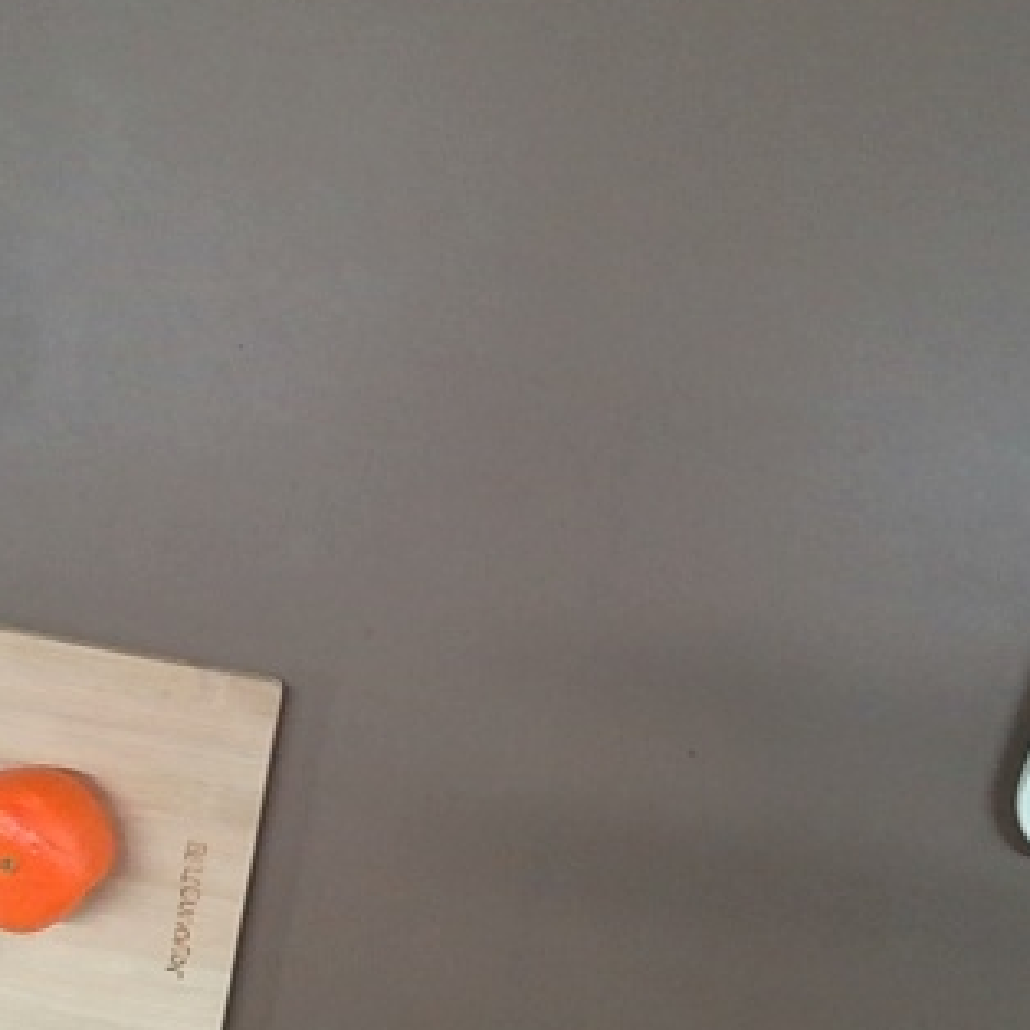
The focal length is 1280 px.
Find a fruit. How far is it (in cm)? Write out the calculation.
Location: (27, 838)
Edges: (29, 765), (29, 929)
Size in pixels = 929 - 765 = 164 px
Physical size: about 7.3 cm
Distance = focal length * physical size / size in pixels = 1280 * 7.3 / 164 = 57.0 cm
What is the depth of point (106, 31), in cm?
57.6
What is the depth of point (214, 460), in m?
0.602
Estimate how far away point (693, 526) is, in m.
0.605
